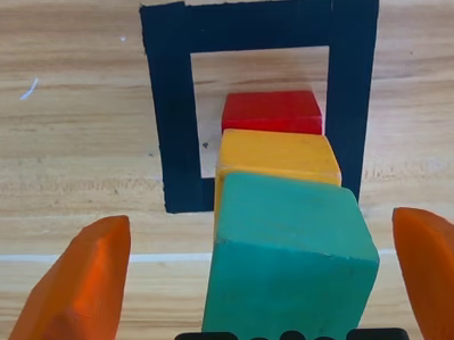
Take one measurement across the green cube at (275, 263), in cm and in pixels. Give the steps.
Actual size ~ 4.1 cm
Edge pixels: (212, 254), (374, 278)
Size in the image = sqrt((374 - 212)**2 + (278 - 254)**2) = 164 px
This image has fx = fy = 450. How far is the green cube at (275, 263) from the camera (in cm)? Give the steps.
Distance from the camera = focal length * actual size / size in the image = 450 * 4.1 / 164 = 11.2 cm
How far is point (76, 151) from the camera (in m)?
0.228
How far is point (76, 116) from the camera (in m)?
0.219
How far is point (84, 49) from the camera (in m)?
0.204
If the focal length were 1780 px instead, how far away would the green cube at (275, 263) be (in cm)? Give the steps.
Distance from the camera = focal length * actual size / size in the image = 1780 * 4.1 / 164 = 44.5 cm
